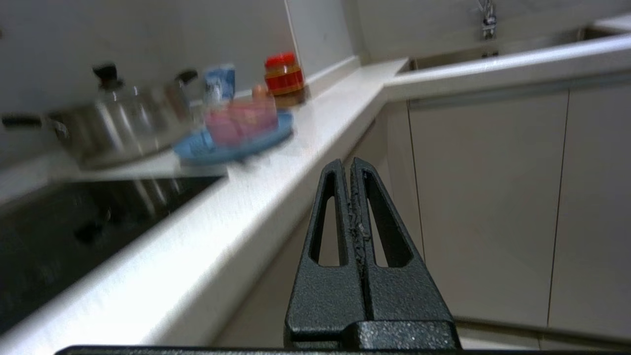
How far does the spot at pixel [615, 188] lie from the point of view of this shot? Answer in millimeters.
Roughly 691 millimeters
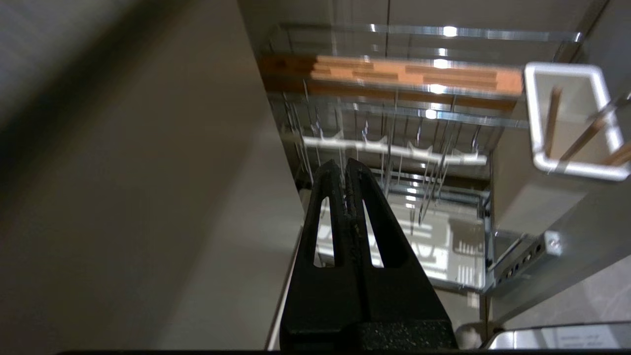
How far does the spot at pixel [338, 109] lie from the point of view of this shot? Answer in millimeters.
Roughly 497 millimeters
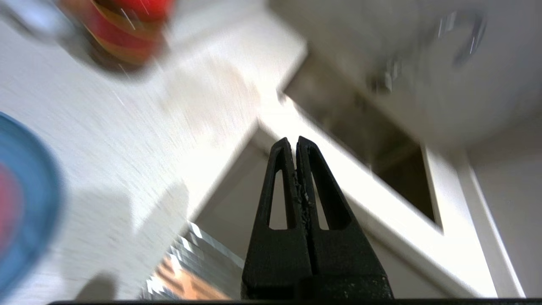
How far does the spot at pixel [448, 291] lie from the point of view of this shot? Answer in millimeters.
Roughly 601 millimeters
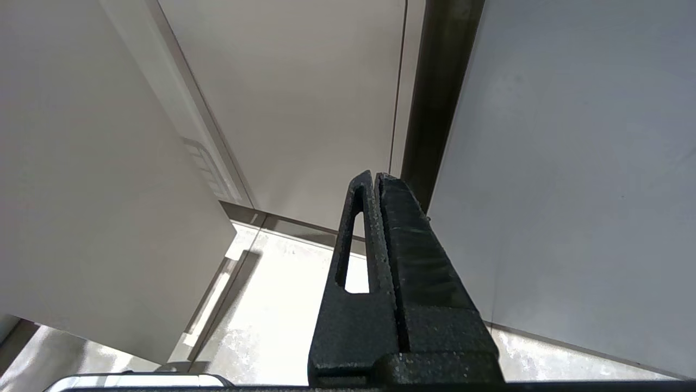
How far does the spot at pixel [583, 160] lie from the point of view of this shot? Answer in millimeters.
Roughly 313 millimeters
